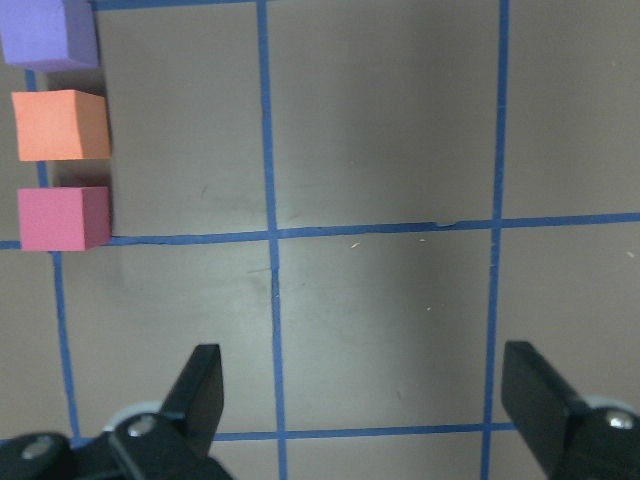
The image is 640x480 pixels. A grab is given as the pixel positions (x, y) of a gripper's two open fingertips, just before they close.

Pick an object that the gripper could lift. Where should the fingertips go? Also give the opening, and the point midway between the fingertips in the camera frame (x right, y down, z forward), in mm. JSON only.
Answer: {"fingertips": [[42, 177], [93, 255]], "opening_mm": 90, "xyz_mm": [-259, -22, 464]}

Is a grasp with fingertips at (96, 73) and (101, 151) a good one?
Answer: No

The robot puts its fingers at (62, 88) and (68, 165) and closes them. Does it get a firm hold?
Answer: Yes

